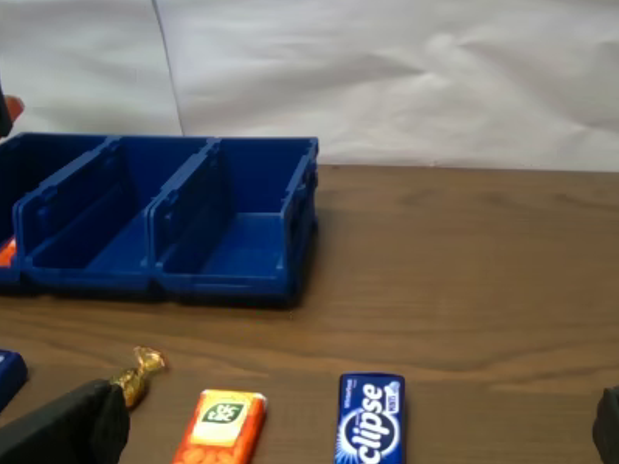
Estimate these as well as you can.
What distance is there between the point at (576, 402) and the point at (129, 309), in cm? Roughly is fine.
about 32 cm
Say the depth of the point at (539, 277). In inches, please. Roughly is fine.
about 16 in
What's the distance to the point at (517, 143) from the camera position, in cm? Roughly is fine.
about 58 cm
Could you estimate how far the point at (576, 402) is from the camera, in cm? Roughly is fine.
about 29 cm
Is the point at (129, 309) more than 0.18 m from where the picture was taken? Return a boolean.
true
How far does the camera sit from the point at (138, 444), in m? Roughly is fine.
about 0.30 m
